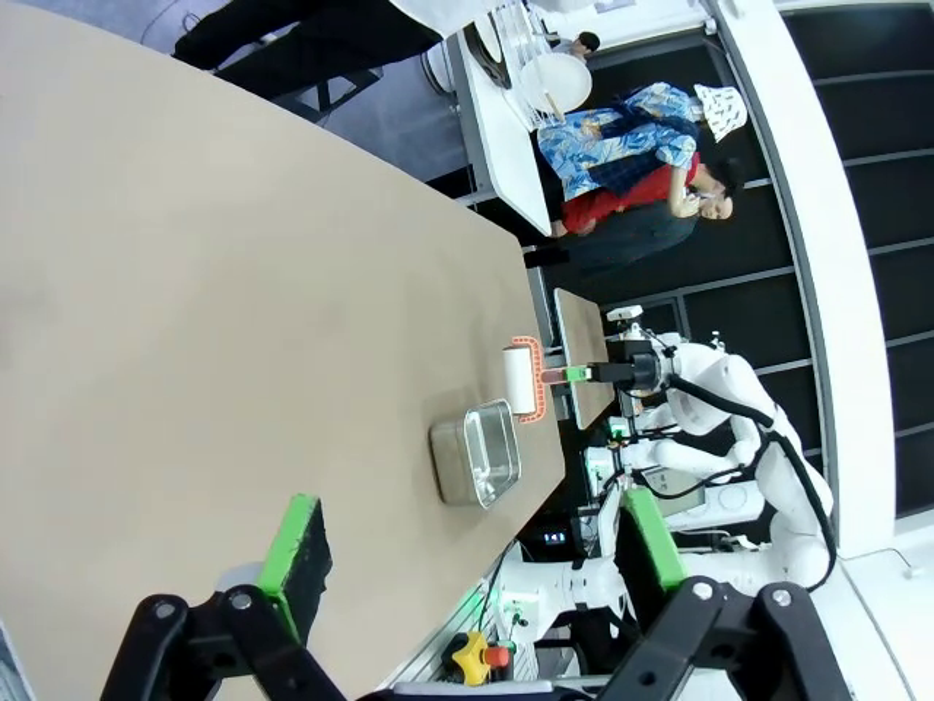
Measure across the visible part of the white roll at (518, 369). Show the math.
Actual span ≈ 10.3 cm
Edges: (517, 346), (522, 413)
Span in pixels = √((522 - 517)² + (413 - 346)²) = 67 px
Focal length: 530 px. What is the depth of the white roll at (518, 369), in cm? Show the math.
Depth = focal length × actual span / span in pixels = 530 × 10.3 / 67 = 81.5 cm
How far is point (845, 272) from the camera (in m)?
3.170
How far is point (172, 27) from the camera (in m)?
1.295
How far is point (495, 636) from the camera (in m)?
1.035
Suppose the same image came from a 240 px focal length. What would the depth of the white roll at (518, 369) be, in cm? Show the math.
Depth = focal length × actual span / span in pixels = 240 × 10.3 / 67 = 36.9 cm
